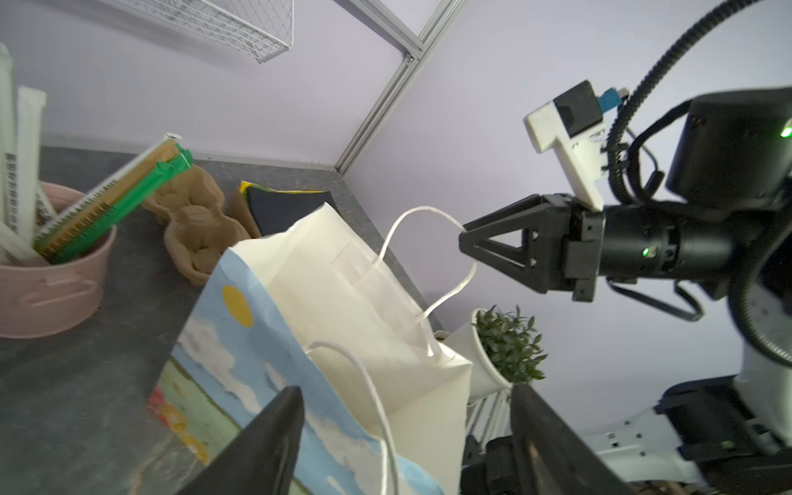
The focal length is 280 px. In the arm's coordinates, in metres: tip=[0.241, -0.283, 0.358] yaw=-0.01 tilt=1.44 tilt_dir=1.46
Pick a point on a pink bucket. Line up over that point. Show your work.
Pink bucket: pixel (70, 291)
Spot straight below the gripper: below the image
Error right in the image ≈ -0.185 m
Error up in the image ≈ 0.141 m
Image right, in the arm's axes = (cos(yaw), sin(yaw)) = (cos(-0.01), sin(-0.01)) = (1.000, -0.010)
Image up, in the arm's axes = (-sin(yaw), cos(yaw)) = (0.010, 1.000)
Move = error right × image right + error up × image up = -0.185 × (1.000, -0.010) + 0.141 × (0.010, 1.000) = (-0.184, 0.143) m
Goal = tip + move = (0.241, -0.283) + (-0.184, 0.143) = (0.057, -0.140) m
Distance to move = √((-0.184)² + 0.143²) = 0.233 m
Lined up to begin with (within 0.02 m)? 0.233 ≥ 0.02, so no
